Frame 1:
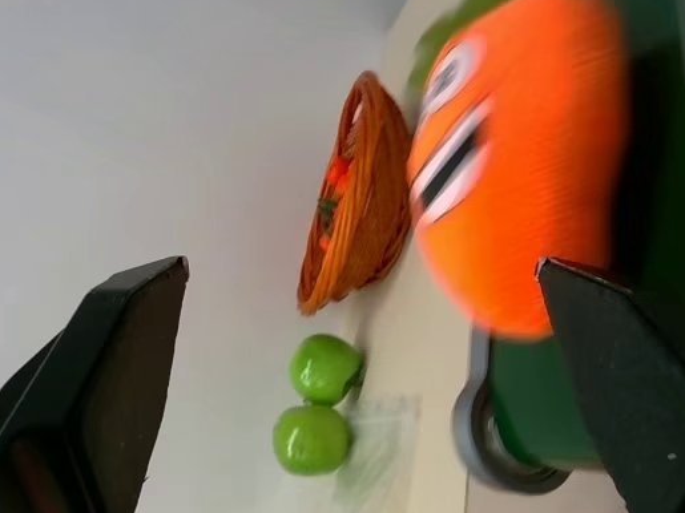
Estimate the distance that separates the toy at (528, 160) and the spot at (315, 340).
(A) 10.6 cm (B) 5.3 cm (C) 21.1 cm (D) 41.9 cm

D

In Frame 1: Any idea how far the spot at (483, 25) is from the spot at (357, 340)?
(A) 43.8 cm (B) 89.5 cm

A

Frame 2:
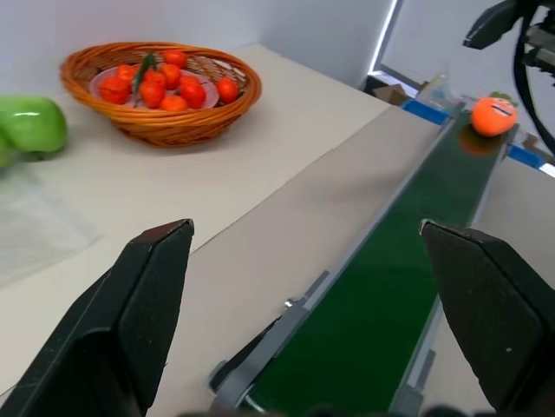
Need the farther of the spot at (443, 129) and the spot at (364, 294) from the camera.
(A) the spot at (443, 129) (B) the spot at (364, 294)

A

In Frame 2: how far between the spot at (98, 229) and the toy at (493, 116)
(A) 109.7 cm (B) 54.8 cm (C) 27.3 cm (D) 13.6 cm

B

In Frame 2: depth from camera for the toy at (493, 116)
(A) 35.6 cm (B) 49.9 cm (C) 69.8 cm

B

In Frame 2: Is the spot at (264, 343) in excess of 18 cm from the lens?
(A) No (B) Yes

B

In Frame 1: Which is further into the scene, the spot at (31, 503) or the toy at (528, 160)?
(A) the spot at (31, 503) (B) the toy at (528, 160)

B

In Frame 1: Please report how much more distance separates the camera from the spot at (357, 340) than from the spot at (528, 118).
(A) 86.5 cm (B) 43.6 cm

B

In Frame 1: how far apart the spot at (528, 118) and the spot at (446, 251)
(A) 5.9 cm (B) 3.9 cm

B

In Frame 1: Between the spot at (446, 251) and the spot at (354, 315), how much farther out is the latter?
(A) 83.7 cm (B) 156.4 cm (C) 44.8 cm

C

